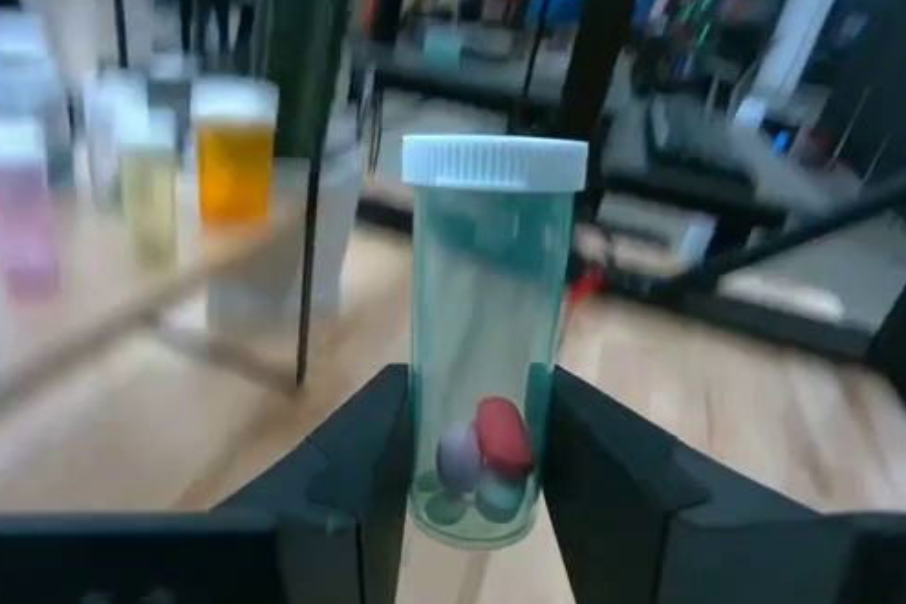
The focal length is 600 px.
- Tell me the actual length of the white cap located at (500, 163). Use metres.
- 0.026 m
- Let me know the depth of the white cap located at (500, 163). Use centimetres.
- 8.0 cm
